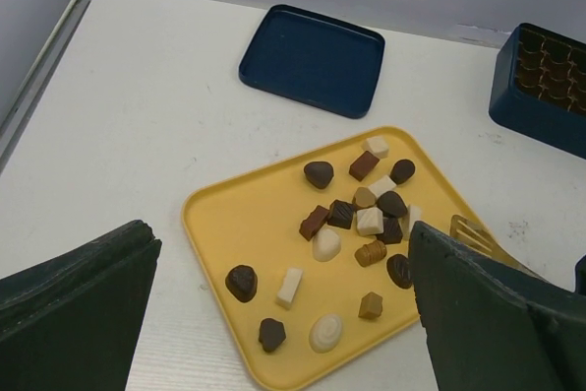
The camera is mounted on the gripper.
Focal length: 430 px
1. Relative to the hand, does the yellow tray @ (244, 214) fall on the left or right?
left
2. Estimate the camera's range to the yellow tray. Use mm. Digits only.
459
